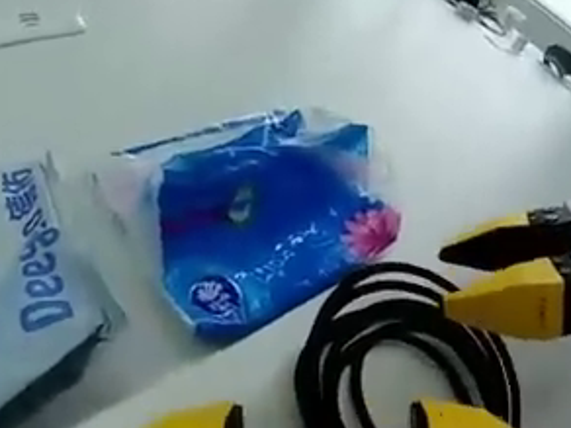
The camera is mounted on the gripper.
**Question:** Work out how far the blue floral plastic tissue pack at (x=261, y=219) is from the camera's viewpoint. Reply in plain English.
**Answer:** Roughly 18.5 cm from the viewpoint.

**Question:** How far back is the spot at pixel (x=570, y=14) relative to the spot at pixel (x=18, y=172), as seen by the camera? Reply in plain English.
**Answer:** I'd say 133.9 cm.

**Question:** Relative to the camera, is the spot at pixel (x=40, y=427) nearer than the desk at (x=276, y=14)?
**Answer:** yes

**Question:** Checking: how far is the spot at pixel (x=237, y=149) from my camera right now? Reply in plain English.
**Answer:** 17.1 cm from the camera.

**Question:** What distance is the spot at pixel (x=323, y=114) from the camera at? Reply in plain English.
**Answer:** Depth: 25.3 cm.

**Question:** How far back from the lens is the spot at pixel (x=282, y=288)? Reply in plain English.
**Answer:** It's 17.3 cm away.

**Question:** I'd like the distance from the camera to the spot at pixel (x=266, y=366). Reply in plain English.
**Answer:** About 15.1 cm.

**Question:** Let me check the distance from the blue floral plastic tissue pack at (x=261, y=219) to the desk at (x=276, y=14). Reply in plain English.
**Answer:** They're about 29.1 cm apart.

